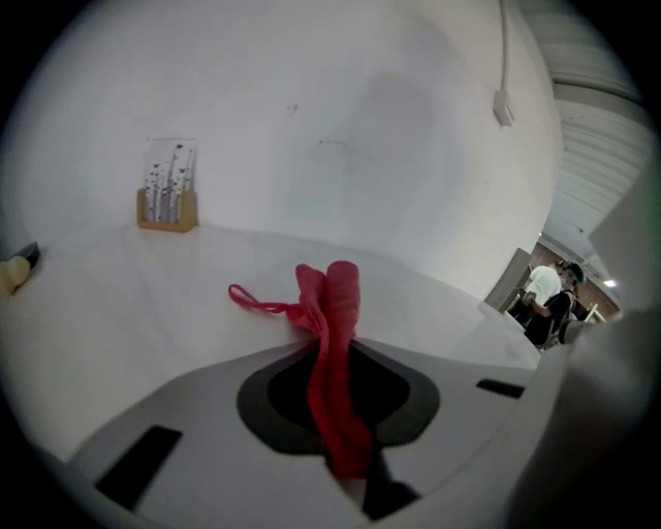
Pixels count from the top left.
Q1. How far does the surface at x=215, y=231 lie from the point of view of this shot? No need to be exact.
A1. 0.21m, roughly.

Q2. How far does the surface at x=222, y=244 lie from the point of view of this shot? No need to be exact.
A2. 0.20m, roughly.

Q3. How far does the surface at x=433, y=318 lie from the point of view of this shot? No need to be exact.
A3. 0.21m, roughly.

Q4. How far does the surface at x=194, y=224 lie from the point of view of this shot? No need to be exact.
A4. 0.20m, roughly.

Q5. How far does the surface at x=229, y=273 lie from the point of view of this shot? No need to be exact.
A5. 0.16m, roughly.

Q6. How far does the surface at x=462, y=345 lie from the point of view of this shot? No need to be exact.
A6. 0.17m, roughly.

